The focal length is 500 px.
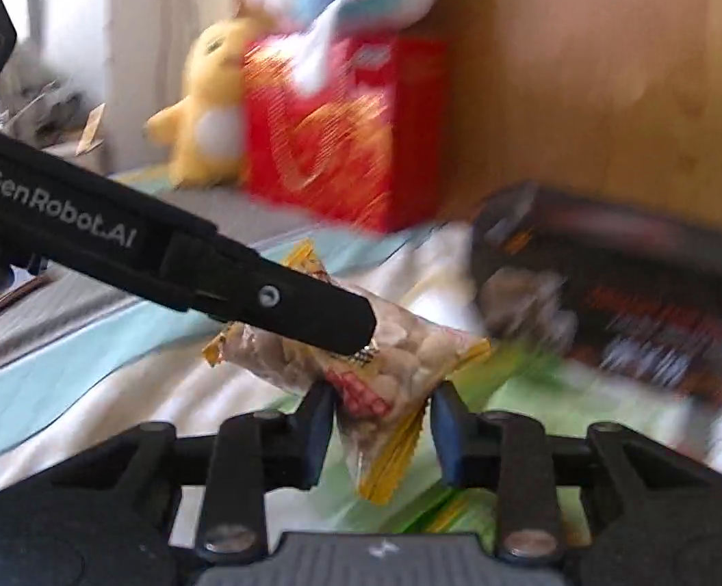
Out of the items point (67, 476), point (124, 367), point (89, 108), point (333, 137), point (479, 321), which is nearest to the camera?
point (67, 476)

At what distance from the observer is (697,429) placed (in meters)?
0.22

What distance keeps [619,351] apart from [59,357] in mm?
337

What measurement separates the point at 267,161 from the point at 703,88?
0.45m

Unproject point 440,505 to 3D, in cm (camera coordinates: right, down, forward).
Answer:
(3.1, 8.4, 18.7)

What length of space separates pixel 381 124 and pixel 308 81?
80 millimetres

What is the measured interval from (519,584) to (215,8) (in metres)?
0.85

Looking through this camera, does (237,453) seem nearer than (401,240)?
Yes

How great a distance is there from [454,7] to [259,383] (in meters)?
0.42

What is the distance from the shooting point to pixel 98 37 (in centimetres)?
67.6

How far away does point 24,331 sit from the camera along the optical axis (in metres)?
0.30

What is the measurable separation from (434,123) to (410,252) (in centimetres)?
15.7

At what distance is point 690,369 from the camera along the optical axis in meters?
0.24

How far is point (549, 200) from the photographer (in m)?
0.37

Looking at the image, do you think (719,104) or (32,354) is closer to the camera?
(32,354)

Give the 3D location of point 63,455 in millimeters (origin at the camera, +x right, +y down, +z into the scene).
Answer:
(-140, 77, 201)

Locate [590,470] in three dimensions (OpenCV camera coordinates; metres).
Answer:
(0.041, 0.032, 0.081)

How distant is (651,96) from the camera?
370 millimetres

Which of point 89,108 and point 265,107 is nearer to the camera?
point 265,107

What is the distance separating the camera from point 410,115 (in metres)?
0.47

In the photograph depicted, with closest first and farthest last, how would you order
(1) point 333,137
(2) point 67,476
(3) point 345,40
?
(2) point 67,476 < (3) point 345,40 < (1) point 333,137

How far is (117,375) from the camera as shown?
251 millimetres

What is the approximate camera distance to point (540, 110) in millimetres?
449
